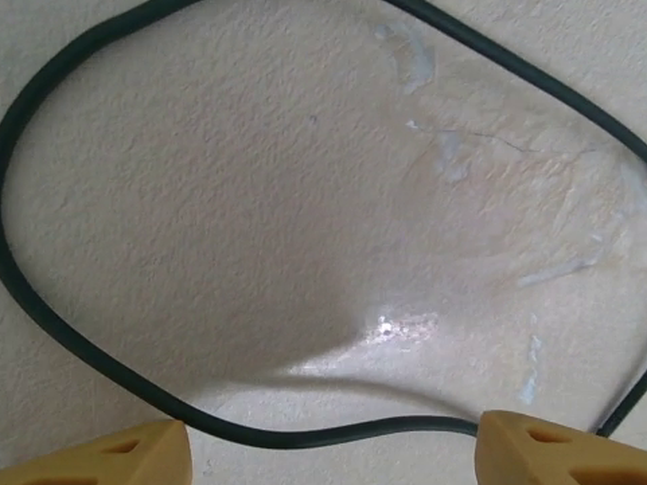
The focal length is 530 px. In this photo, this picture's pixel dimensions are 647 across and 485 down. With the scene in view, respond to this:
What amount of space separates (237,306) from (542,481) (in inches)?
2.36

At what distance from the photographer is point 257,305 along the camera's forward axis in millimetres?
103

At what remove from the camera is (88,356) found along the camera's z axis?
94 millimetres

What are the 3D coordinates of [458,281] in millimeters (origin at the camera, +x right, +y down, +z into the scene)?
(30, 9, 118)

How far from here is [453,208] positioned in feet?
0.37

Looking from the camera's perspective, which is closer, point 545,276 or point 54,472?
point 54,472

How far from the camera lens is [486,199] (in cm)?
11.5

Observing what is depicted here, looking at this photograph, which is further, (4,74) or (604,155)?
(604,155)

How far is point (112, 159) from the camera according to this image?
0.09 metres

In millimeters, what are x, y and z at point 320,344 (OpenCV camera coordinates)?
(-1, 21, 110)

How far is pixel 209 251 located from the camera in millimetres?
97

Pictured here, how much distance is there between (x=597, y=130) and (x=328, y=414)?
3.51 inches

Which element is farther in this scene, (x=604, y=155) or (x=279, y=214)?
(x=604, y=155)

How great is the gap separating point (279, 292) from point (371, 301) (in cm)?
2.1

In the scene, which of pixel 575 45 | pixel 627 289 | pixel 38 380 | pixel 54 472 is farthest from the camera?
pixel 627 289

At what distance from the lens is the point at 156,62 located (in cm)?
8.7

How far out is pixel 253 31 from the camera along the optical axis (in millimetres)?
90

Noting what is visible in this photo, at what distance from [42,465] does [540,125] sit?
0.370 ft

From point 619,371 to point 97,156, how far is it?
0.14 metres

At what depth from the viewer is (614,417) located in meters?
0.15

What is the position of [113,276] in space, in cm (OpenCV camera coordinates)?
(-3.7, 0.6, 9.2)

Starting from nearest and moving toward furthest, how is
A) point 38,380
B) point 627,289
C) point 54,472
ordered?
point 54,472, point 38,380, point 627,289

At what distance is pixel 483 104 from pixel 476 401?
71 mm
